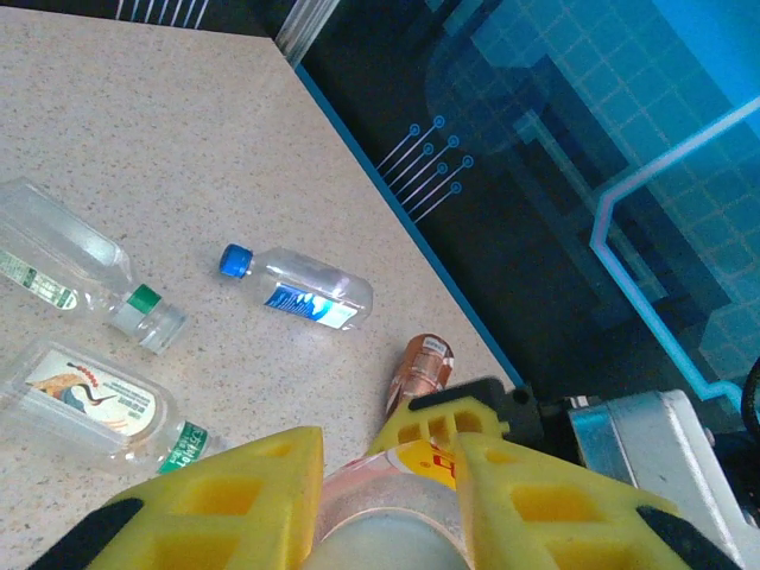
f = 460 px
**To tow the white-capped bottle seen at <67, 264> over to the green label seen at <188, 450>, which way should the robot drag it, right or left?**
right

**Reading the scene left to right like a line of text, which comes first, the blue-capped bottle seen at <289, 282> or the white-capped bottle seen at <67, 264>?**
the white-capped bottle

